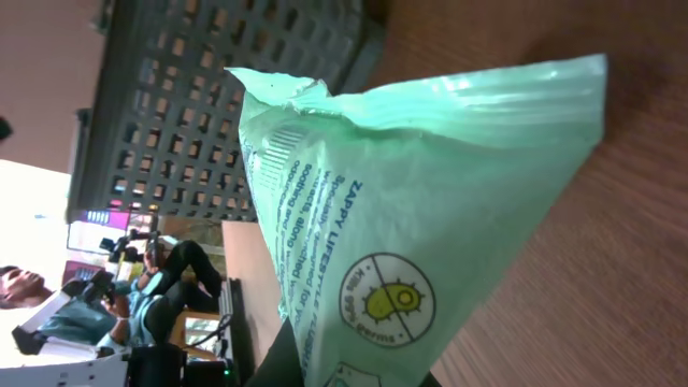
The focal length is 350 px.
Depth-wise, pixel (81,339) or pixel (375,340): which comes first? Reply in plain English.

Weighing pixel (81,339) against pixel (375,340) for camera distance, the nearer is pixel (375,340).

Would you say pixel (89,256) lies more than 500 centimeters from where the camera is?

Nope.

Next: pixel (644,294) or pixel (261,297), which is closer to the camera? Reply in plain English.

Of pixel (644,294) and pixel (261,297), the camera is closer to pixel (644,294).

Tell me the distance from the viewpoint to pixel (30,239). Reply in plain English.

The camera is separated from pixel (30,239) by 223.5 centimeters.

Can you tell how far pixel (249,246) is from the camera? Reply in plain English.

Relative to the camera, pixel (249,246) sits at a depth of 67.6 centimeters.

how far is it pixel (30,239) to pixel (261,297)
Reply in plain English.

The vector from pixel (30,239) to pixel (261,297) has a length of 251.5 centimeters.

